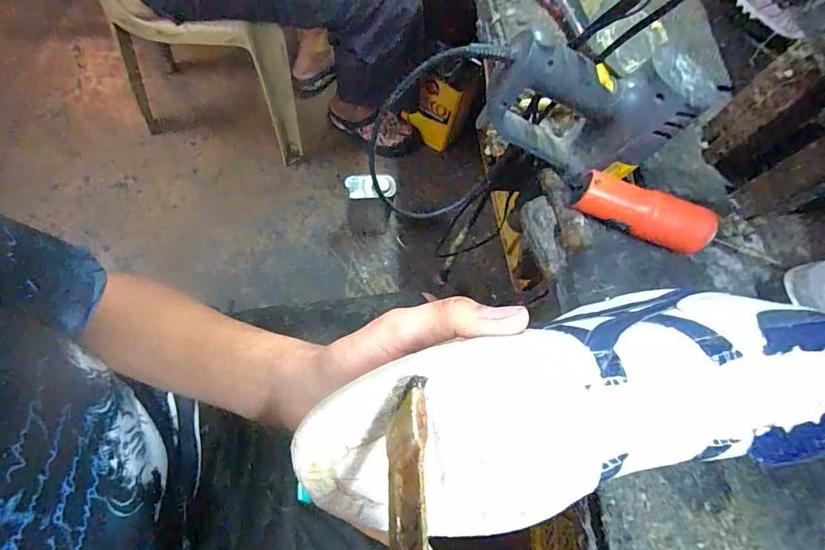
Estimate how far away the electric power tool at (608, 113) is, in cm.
40.5
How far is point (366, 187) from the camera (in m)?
0.94
